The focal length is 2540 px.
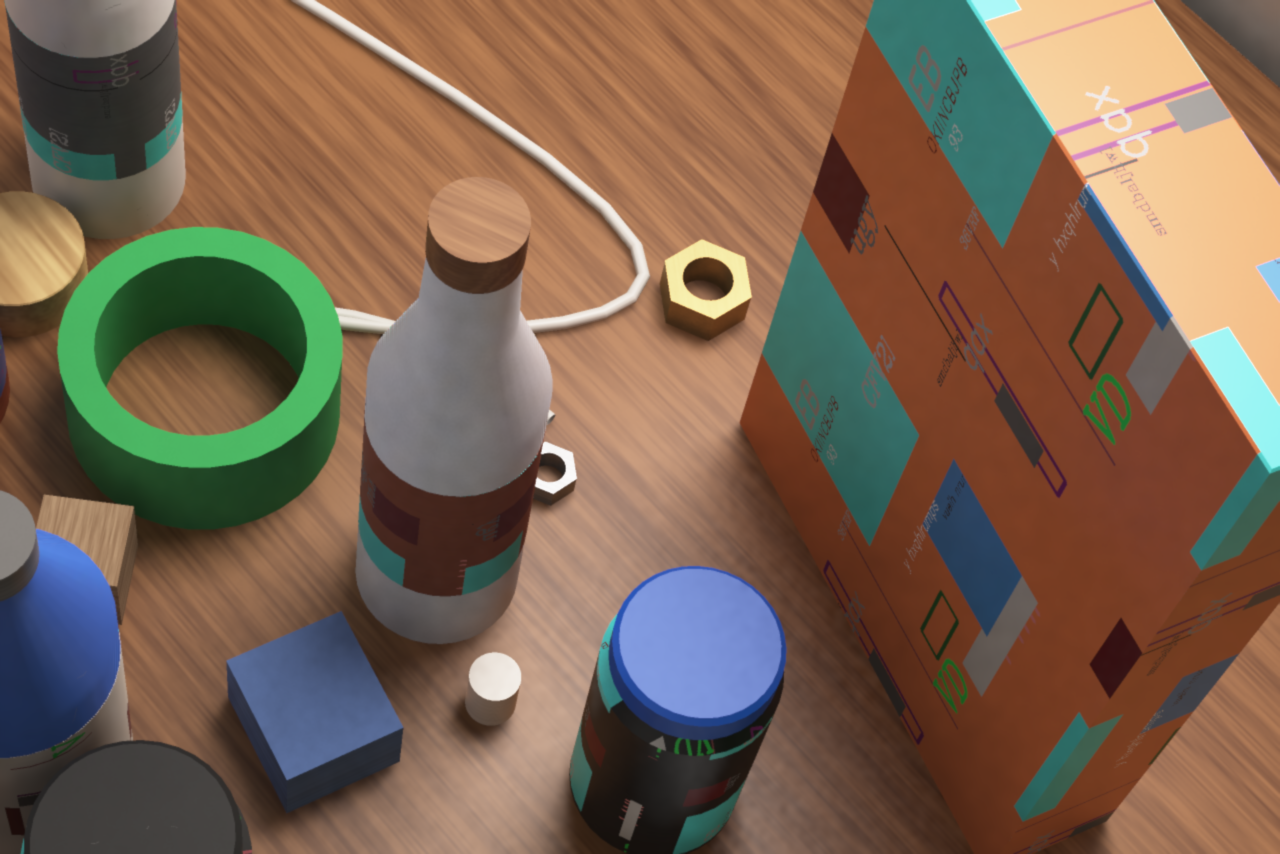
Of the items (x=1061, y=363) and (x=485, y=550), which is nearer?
(x=1061, y=363)

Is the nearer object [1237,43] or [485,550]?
[485,550]

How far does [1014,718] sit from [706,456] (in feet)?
0.62

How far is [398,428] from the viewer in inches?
31.59

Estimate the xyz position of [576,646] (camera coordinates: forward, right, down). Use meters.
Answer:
(0.929, -0.023, 0.080)

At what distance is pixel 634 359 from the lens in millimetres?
993

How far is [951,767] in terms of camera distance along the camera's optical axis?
0.90 m

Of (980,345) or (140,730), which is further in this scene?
(140,730)

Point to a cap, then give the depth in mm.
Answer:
[492,688], 892 mm

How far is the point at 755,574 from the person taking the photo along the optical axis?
3.126ft

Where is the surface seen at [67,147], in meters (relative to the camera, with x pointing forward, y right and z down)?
(0.939, -0.212, -0.104)

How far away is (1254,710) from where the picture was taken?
3.119 feet

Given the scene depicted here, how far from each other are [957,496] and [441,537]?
0.564ft

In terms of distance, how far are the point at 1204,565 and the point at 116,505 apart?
0.40 meters

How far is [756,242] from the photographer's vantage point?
1.03m

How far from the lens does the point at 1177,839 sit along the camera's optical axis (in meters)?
0.92

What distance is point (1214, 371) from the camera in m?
0.66

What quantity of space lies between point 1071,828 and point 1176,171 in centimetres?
30.3
